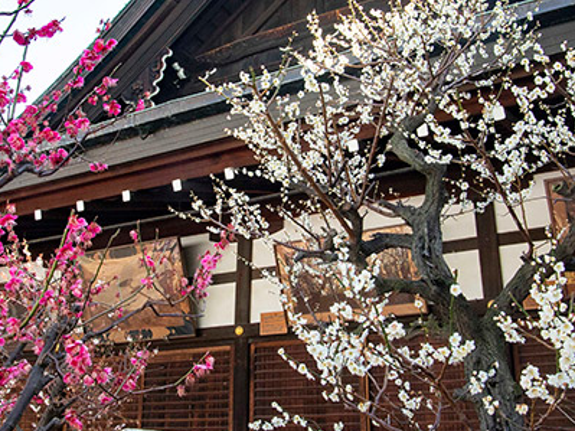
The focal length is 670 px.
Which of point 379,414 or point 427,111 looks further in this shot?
point 379,414

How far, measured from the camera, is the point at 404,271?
283 inches

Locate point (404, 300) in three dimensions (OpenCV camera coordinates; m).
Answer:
(1.15, 0.84, 6.91)

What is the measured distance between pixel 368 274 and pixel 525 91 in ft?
7.13

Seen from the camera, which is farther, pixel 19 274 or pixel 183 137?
pixel 183 137

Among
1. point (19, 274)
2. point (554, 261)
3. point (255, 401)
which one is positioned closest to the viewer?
point (554, 261)

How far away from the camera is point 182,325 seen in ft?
25.7

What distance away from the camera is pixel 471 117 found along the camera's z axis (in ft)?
20.1

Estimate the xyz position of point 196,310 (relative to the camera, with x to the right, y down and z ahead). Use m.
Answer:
(-1.08, 1.10, 7.91)

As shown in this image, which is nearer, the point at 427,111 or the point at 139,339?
the point at 427,111

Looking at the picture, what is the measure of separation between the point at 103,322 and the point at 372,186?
398 cm

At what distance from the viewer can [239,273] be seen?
7888 mm

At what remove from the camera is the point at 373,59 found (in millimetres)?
6230

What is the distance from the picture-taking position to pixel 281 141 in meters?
4.27

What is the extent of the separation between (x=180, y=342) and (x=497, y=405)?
4703 mm

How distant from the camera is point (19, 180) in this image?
7868 mm

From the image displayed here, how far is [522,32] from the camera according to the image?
599 cm

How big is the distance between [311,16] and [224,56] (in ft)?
7.45

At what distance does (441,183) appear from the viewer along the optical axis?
190 inches

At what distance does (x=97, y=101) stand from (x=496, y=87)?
6313mm

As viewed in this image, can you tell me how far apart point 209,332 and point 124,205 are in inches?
83.0

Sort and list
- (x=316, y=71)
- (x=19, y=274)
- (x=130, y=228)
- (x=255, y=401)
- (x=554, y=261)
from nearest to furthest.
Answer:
(x=554, y=261), (x=19, y=274), (x=316, y=71), (x=255, y=401), (x=130, y=228)

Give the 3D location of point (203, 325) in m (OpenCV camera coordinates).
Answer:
(-0.99, 1.26, 7.90)
